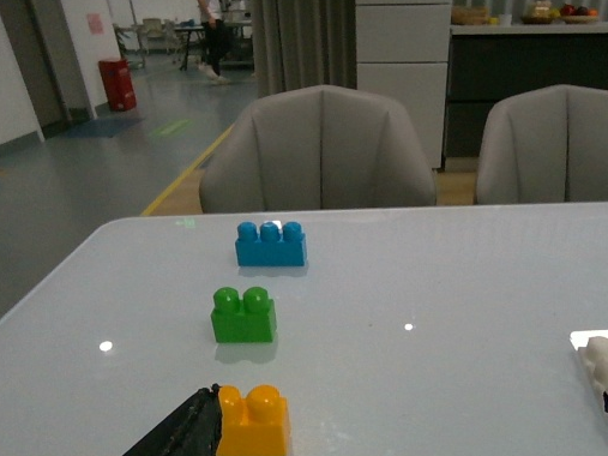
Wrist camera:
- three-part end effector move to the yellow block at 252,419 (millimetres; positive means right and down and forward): [-92, +216, +195]
